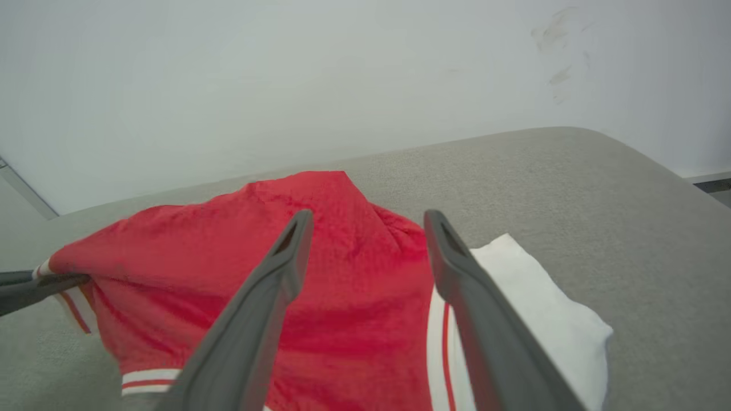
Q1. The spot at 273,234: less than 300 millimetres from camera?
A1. Yes.

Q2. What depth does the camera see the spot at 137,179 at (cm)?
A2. About 73.4 centimetres.

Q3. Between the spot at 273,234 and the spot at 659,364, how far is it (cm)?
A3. About 27.8 centimetres.

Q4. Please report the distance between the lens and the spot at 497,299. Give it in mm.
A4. About 71 millimetres.

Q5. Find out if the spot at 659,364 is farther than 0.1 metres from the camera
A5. Yes.

